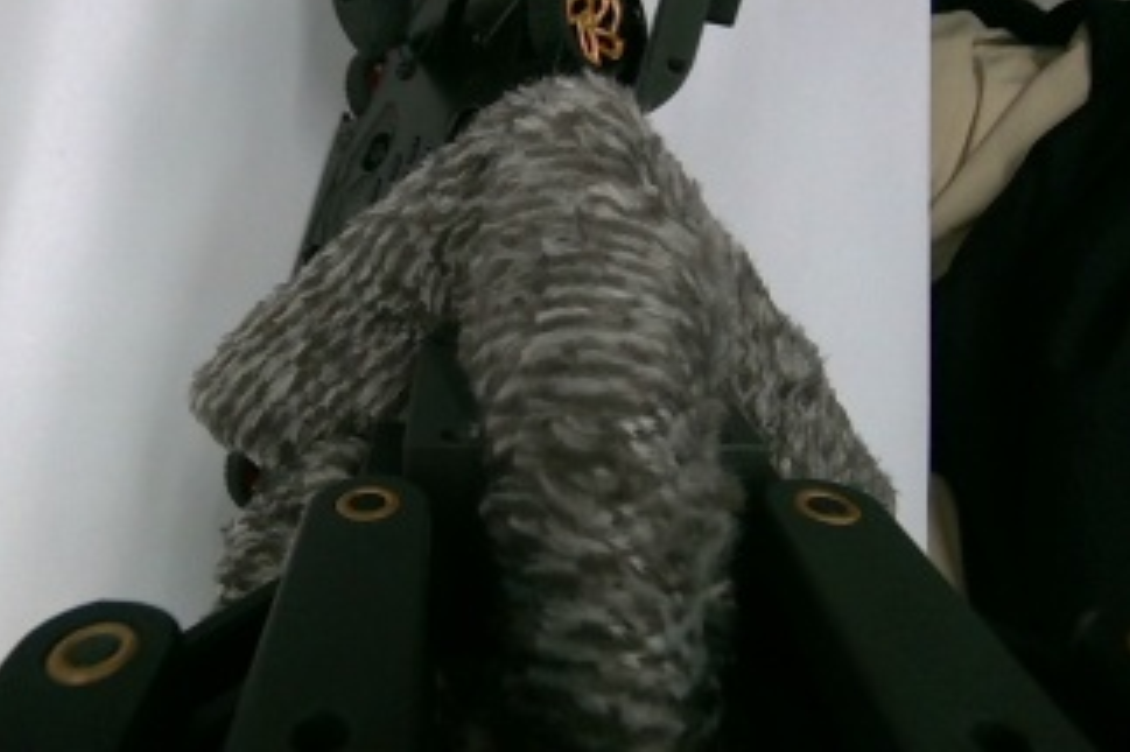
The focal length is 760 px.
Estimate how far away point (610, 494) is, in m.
0.068
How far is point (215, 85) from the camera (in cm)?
19.0
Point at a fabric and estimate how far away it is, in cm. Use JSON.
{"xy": [1079, 302], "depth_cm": 24.5}
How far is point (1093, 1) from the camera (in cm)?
32.4
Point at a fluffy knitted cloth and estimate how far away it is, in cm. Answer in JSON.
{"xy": [547, 239], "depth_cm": 7.9}
